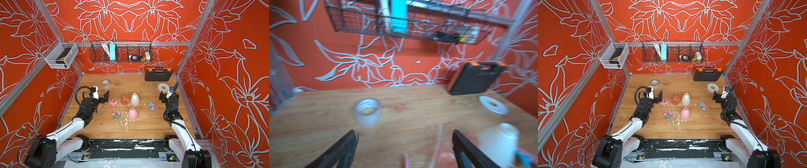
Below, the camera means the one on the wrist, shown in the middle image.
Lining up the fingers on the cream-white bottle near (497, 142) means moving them 20.9 centimetres to the right and 12.5 centimetres down.
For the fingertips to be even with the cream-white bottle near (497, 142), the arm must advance 6.8 centimetres.
